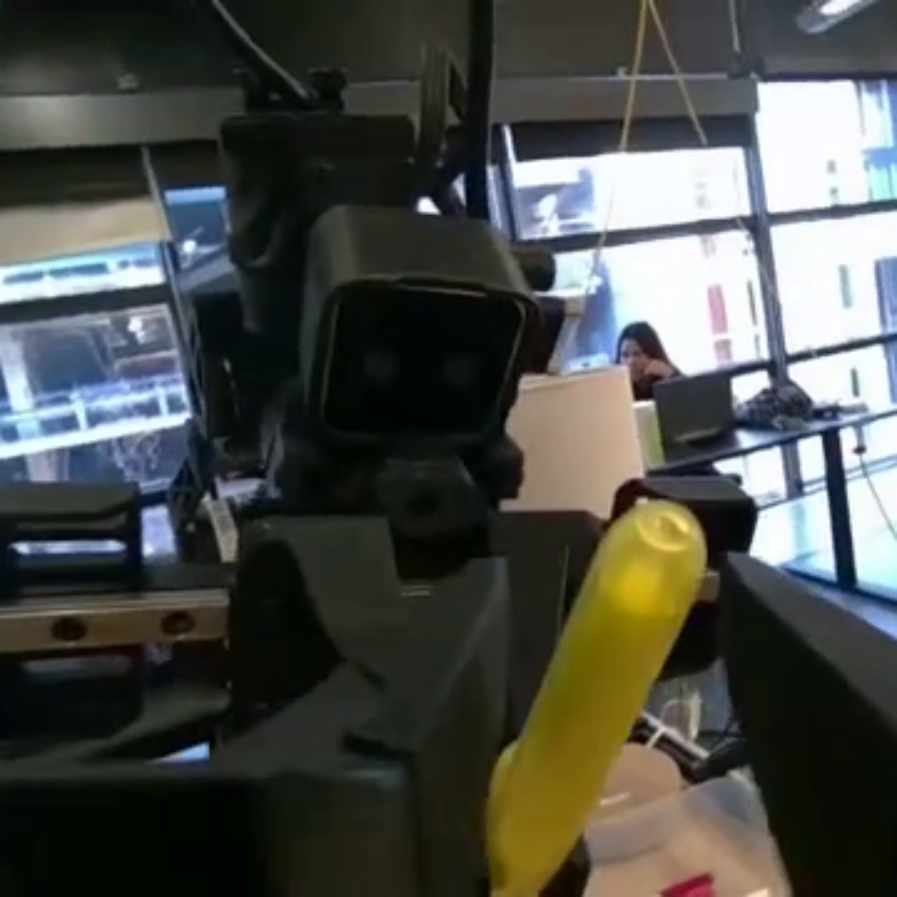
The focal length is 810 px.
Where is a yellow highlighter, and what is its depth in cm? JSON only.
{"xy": [641, 584], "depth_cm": 8.6}
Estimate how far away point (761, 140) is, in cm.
433.8
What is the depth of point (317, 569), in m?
0.155
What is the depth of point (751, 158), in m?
4.297
